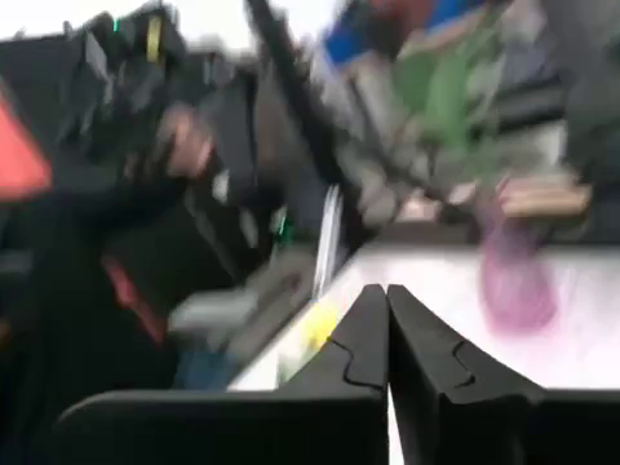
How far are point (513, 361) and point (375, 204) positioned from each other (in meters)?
0.369

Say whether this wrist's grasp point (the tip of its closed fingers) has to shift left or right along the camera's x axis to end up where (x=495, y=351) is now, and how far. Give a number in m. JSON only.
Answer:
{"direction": "right", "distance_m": 0.163}

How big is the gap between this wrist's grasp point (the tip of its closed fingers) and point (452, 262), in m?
0.495

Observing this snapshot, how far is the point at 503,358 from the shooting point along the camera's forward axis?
1.259ft

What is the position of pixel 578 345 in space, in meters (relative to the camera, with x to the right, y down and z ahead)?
(0.245, 0.103, 0.357)

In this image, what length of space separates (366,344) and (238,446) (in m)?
0.038

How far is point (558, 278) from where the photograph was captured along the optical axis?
0.446 m

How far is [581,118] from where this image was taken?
1.255ft

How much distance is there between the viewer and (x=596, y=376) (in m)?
0.323

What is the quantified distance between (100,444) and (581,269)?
51.8 cm

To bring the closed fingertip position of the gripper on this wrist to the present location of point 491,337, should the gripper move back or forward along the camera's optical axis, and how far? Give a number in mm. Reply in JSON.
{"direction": "forward", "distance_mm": 306}

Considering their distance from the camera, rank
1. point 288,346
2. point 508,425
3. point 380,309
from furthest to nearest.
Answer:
point 288,346 → point 380,309 → point 508,425

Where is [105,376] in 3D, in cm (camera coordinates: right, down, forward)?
(-36.1, 25.6, 77.0)

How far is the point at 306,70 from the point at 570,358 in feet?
1.525

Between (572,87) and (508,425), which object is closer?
(508,425)

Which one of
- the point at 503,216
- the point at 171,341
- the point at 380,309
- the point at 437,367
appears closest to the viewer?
the point at 437,367

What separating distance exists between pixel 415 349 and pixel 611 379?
0.347 metres

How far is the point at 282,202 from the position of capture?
836 mm

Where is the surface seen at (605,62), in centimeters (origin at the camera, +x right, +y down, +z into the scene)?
(30.7, -17.7, 40.4)

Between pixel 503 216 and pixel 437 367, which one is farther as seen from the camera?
pixel 503 216

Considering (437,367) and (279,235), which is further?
(279,235)

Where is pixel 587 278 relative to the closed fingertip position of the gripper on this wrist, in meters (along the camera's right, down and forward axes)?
(0.281, 0.031, 0.317)

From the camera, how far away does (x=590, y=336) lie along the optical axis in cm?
36.0

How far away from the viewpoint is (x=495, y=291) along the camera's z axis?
393mm

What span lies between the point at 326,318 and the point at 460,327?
16.8 cm

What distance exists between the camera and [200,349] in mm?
945

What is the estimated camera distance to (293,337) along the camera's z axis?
57.1 centimetres
